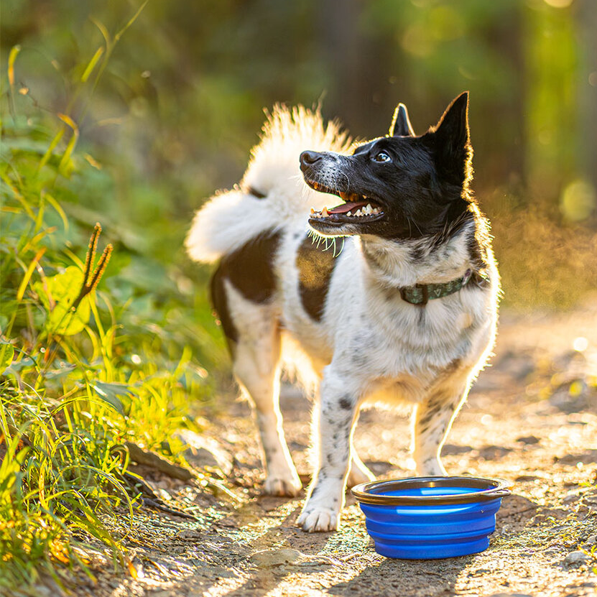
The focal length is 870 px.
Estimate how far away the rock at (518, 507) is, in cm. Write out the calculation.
Opposite edges: (498, 511), (540, 506)
Physical size: about 18.4 cm
Size in the image = sqrt((540 - 498)^2 + (511 - 506)^2) = 42 px
Distance from the camera = focal length * physical size / size in the image = 870 * 18.4 / 42 = 381.1 cm
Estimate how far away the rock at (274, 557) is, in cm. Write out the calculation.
Opposite edges: (252, 561), (302, 554)
Physical size: about 18.7 cm
Size in the image = sqrt((302 - 252)^2 + (561 - 554)^2) = 50 px
Distance from the camera = focal length * physical size / size in the image = 870 * 18.7 / 50 = 325.4 cm
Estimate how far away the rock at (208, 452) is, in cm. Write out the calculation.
Opposite edges: (179, 439), (231, 458)
Physical size: about 28.3 cm
Size in the image = sqrt((231 - 179)^2 + (458 - 439)^2) = 55 px
Distance from the camera = focal length * physical size / size in the image = 870 * 28.3 / 55 = 447.7 cm
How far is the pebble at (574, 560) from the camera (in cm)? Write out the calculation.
Opposite edges: (562, 566), (586, 552)
Physical size: about 9.2 cm
Size in the image = sqrt((586 - 562)^2 + (566 - 552)^2) = 28 px
Distance from the camera = focal length * physical size / size in the image = 870 * 9.2 / 28 = 285.9 cm
